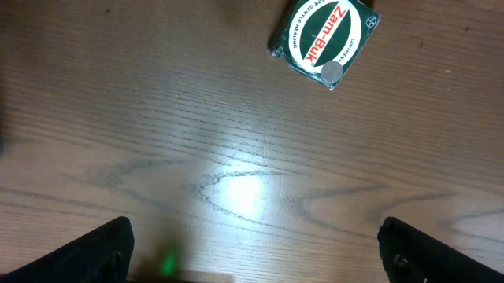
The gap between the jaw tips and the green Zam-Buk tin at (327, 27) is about 160 mm.
